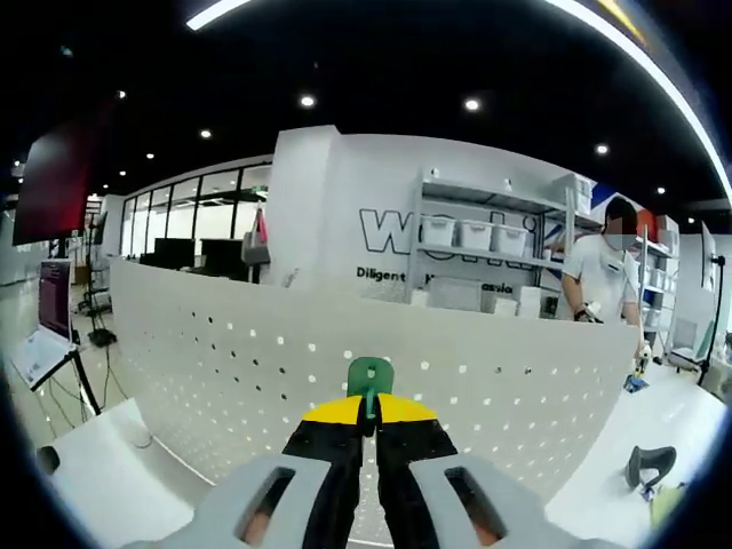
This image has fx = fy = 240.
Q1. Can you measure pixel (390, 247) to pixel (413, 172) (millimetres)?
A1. Around 894mm

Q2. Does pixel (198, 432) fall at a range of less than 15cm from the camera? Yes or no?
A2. No

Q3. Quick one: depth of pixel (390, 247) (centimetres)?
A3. Around 255.9cm

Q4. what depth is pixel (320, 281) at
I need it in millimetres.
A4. Around 2587mm

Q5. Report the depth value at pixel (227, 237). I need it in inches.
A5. Around 133.2in

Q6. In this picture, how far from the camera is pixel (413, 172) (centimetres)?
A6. Around 244.4cm

